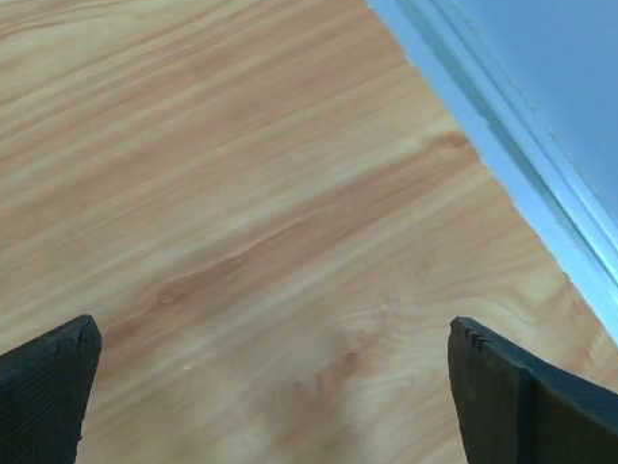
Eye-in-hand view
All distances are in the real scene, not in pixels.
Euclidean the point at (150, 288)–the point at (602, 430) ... 163 mm
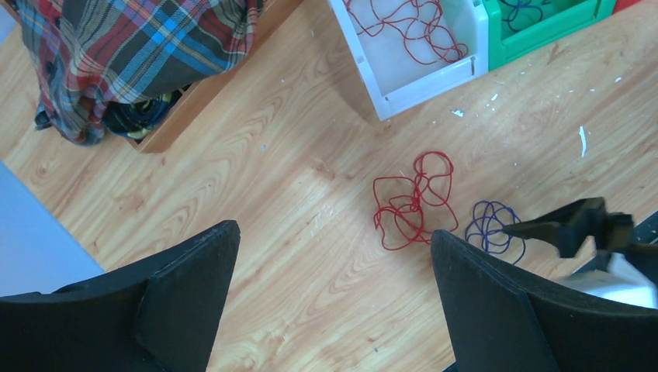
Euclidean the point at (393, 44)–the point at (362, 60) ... 88 mm
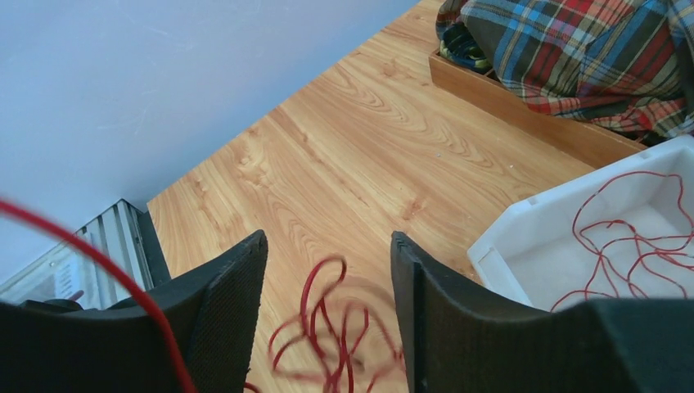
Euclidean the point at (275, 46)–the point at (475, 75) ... 329 mm
